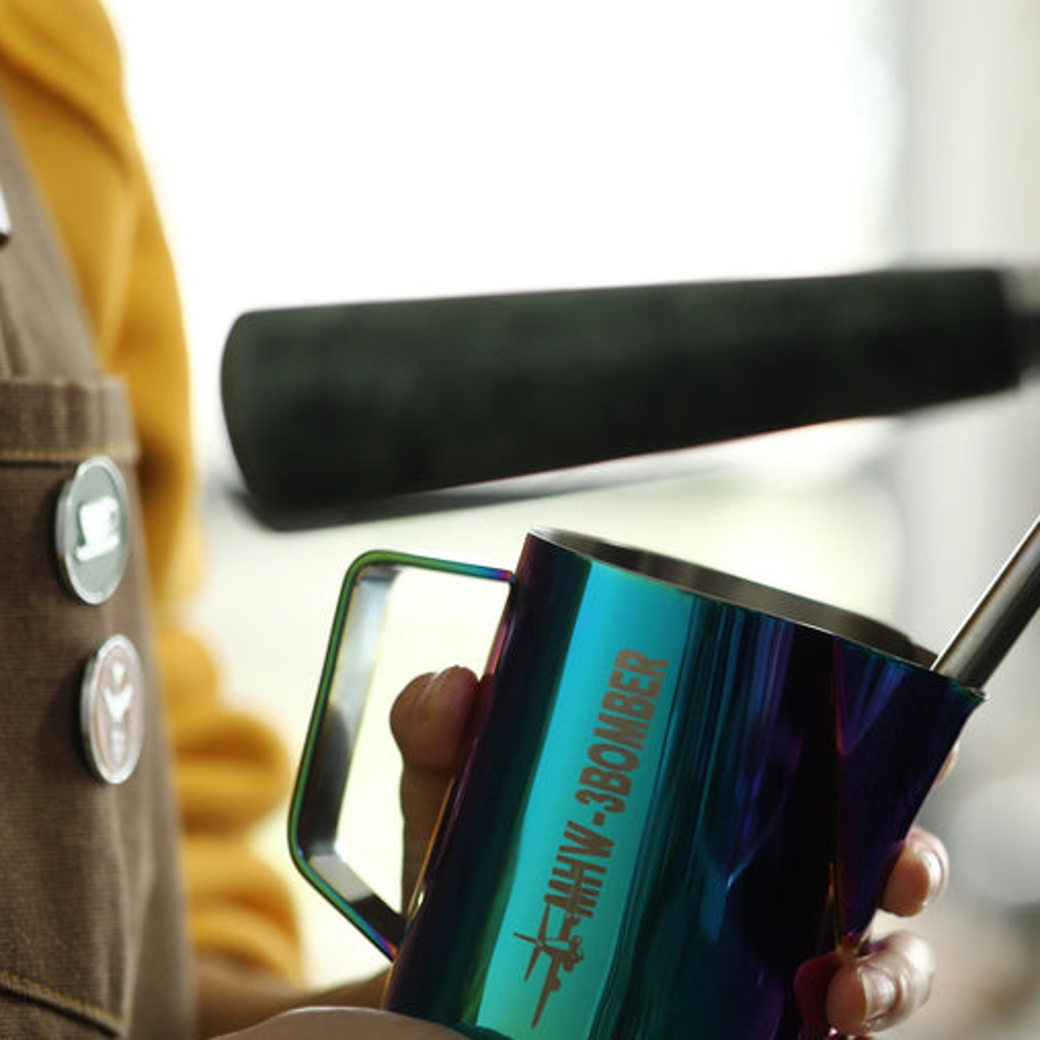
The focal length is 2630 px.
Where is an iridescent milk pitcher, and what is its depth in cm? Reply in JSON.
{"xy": [643, 825], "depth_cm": 49.0}
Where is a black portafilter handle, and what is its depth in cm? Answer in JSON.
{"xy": [591, 374], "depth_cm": 48.5}
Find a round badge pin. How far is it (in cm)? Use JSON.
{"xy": [113, 710], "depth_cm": 65.2}
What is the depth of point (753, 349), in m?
0.49
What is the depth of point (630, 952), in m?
0.49
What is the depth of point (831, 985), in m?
0.52
